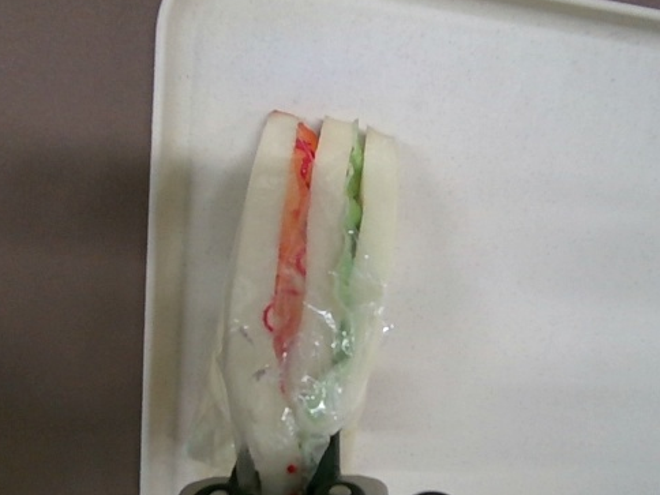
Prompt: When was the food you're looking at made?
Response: I can't tell from a photo.

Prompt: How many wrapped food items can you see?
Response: Just one.

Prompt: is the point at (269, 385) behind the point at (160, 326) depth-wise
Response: no

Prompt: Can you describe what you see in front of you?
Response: A wrapped sandwich in clear plastic lies on a pale, off-white tray with a rounded corner, and dark gripper parts are at the bottom edge next to it. A plain brownish surface shows to the left of the tray.

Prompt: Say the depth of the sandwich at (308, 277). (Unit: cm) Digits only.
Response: 14.1

